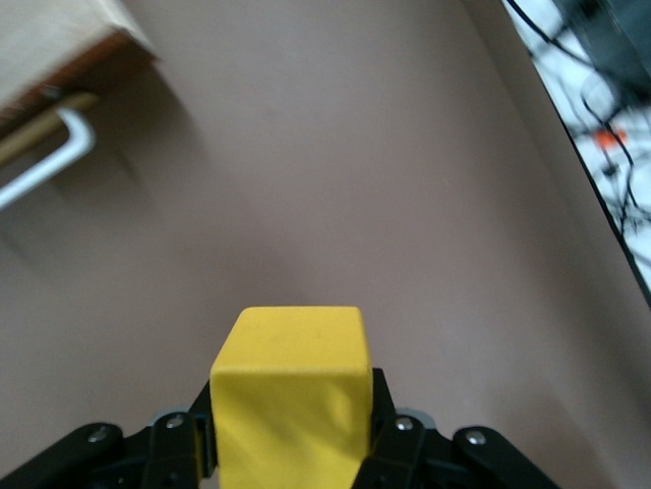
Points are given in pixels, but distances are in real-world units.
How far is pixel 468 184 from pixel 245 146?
28.3cm

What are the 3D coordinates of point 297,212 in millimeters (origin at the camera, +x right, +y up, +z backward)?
(-38, 42, -490)

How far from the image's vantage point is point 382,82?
18.65 inches

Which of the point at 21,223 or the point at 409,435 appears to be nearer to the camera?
the point at 409,435

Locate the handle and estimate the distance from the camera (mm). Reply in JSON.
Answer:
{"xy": [51, 164], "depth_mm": 320}

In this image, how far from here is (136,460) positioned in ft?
0.35

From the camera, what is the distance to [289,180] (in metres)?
0.48

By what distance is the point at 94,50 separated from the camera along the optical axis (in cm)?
33.8

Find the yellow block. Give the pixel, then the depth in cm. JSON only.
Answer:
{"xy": [291, 397], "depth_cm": 12.1}

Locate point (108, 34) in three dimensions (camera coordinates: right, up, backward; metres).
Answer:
(-0.189, 0.182, -0.335)

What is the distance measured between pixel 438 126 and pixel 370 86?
9.8 centimetres

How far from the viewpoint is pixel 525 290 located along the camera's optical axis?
0.53m

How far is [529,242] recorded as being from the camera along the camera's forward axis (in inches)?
20.45

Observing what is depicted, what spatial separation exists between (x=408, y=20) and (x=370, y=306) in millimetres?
352

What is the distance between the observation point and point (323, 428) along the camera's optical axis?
0.404ft

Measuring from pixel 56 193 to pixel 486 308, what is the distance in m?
0.56

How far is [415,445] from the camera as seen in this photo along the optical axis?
0.10m

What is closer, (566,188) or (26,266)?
(26,266)

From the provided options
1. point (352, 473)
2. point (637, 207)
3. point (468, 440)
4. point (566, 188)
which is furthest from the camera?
point (566, 188)
